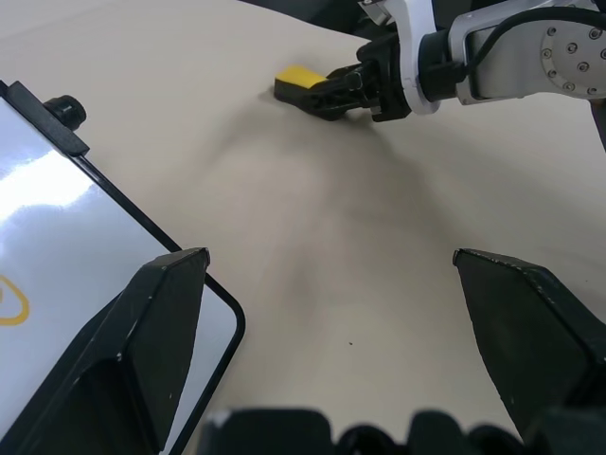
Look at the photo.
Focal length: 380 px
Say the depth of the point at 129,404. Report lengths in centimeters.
6.1 centimeters.

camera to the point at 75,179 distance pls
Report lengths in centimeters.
15.6 centimeters.

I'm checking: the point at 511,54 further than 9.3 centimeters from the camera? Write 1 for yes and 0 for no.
1

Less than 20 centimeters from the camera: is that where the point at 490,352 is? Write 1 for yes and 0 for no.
1

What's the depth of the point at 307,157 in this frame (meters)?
0.320 meters.

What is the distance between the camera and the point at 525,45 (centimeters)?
22.4 centimeters.

